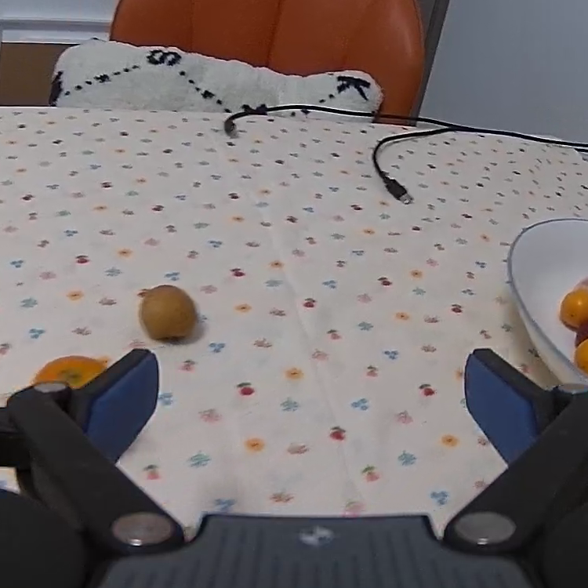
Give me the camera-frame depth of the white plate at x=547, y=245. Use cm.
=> 36.4 centimeters
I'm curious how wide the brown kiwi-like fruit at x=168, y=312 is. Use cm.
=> 2.9 centimeters
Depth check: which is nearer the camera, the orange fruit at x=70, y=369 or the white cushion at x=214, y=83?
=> the orange fruit
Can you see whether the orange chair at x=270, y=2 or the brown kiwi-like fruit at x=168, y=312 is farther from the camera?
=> the orange chair
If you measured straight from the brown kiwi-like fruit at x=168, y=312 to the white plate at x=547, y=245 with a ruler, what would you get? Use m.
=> 0.244 meters
